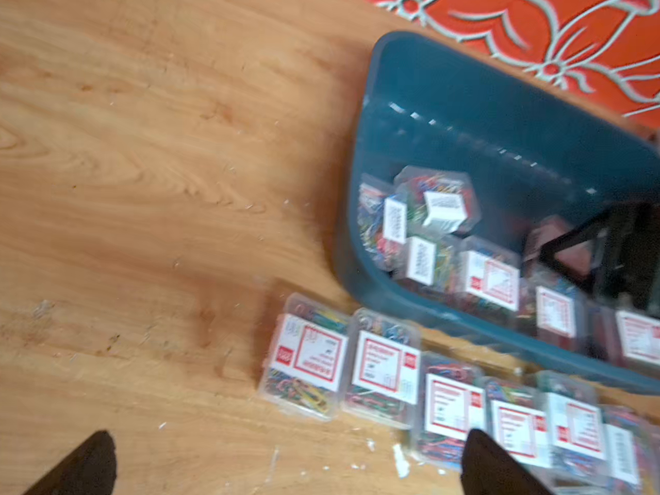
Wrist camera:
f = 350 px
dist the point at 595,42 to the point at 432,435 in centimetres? ~55.6 cm.
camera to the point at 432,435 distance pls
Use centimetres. ~24.3 cm.
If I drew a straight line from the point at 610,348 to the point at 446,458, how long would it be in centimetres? ~16.6 cm.
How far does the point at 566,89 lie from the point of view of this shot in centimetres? ~58.4 cm.
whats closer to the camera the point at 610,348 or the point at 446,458 The point at 446,458.
